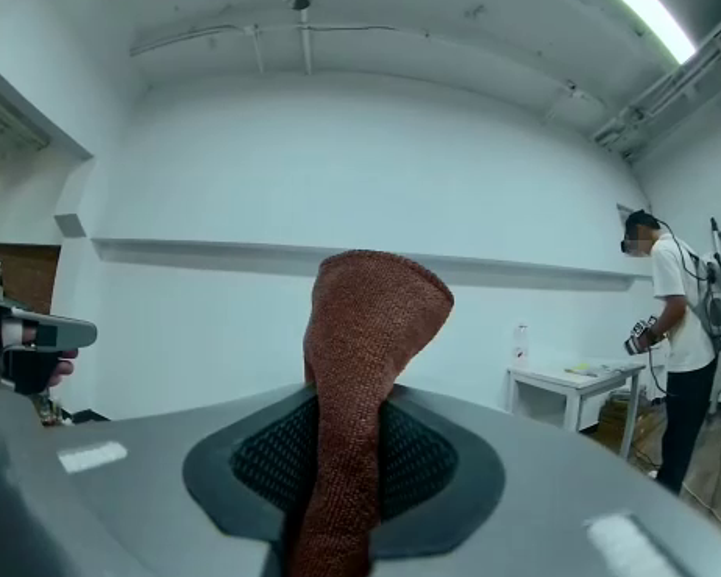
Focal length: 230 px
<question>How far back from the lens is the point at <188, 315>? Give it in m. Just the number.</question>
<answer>1.3</answer>
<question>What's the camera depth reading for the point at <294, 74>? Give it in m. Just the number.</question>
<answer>1.4</answer>
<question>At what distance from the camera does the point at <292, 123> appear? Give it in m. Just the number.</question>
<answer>1.4</answer>
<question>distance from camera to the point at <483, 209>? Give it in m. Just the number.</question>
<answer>1.4</answer>
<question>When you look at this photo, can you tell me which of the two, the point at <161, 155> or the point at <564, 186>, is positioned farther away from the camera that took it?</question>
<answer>point at <564, 186></answer>
